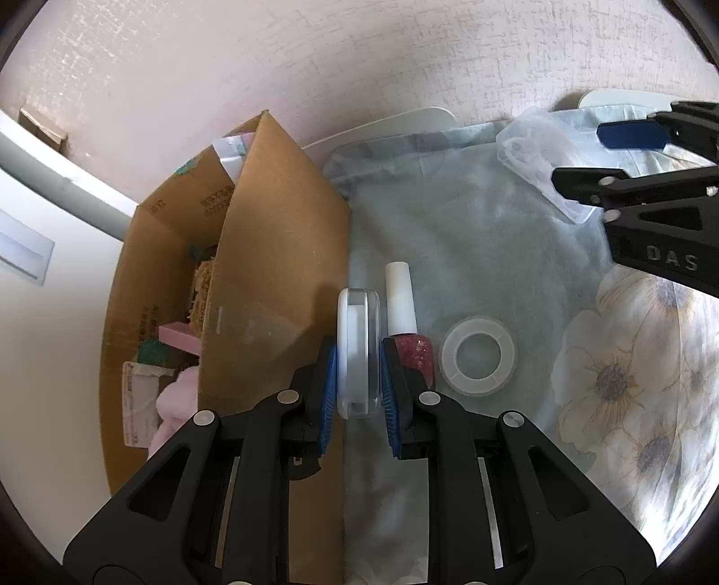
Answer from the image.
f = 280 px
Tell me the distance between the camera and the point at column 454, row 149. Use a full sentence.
The estimated depth of the point at column 454, row 149 from the camera is 19.7 centimeters.
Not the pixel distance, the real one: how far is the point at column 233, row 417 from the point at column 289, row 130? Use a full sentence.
The straight-line distance between the point at column 233, row 417 and the point at column 289, row 130 is 22.9 centimeters.
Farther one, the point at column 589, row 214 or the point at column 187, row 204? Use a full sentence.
When the point at column 589, row 214 and the point at column 187, row 204 are compared by camera distance, the farther is the point at column 187, row 204.
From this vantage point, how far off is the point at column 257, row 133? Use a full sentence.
The camera's distance to the point at column 257, row 133 comes out to 12.8 centimeters.
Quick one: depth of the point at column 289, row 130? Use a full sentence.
The camera sees the point at column 289, row 130 at a depth of 21.1 centimeters.
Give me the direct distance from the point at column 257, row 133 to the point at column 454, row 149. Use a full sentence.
The direct distance between the point at column 257, row 133 and the point at column 454, row 149 works out to 15.4 centimeters.
